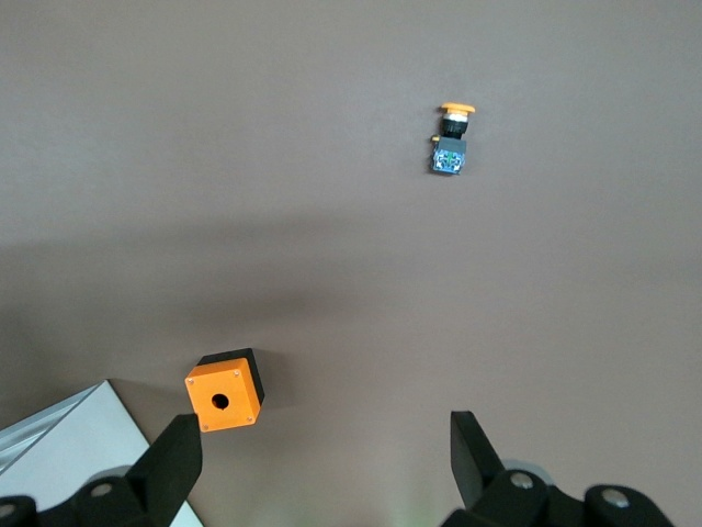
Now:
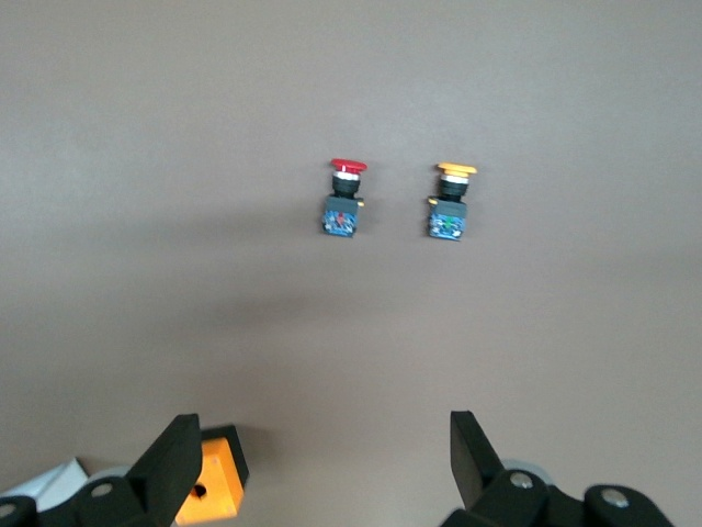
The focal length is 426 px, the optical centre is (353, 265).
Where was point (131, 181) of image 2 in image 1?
[161, 119]
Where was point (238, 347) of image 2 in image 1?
[257, 276]
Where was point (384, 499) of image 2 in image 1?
[388, 419]
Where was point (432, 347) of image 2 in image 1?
[433, 276]
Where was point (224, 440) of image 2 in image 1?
[244, 360]
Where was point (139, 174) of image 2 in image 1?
[169, 112]
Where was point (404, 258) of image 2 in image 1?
[409, 193]
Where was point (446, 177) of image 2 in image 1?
[449, 116]
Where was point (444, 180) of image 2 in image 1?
[447, 119]
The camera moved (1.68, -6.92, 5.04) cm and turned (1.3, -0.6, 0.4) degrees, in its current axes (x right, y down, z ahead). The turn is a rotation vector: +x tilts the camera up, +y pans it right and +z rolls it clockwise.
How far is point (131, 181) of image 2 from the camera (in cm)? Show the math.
Match in image 1: (161, 119)
Lens distortion: small
Corrected for the turn = (161, 119) rotated by (-1.3, 0.6, -0.4) degrees = (167, 132)
Disparity in y = 132 − 181 = -49 px
Pixels from centre = 132 − 265 = -133 px
Depth = (focal length × move down − pixels from centre × move ahead) ÷ disparity = (426 × (-6.92) − (-133) × 5.04) ÷ (-49) = (-2947.92 − (-670.32)) ÷ (-49) = -2277.6 ÷ (-49) = 46.5 cm
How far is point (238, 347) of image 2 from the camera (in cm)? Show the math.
Match in image 1: (257, 276)
Lens distortion: small
Corrected for the turn = (257, 276) rotated by (-1.3, 0.6, -0.4) degrees = (262, 286)
Disparity in y = 286 − 347 = -61 px
Pixels from centre = 286 − 265 = 21 px
Depth = (focal length × move down − pixels from centre × move ahead) ÷ disparity = (426 × (-6.92) − 21 × 5.04) ÷ (-61) = (-2947.92 − 105.84) ÷ (-61) = -3053.76 ÷ (-61) = 50.1 cm
